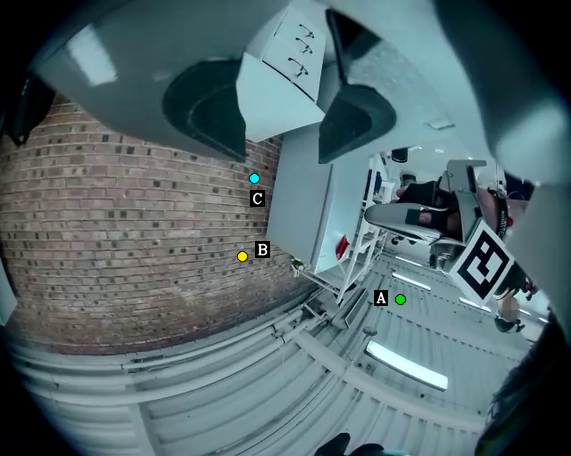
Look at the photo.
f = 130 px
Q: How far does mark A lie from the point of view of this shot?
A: ~2977 millimeters
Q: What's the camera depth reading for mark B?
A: ~1149 millimeters
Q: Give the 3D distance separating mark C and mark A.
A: ~4734 millimeters
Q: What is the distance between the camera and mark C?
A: ~1019 millimeters
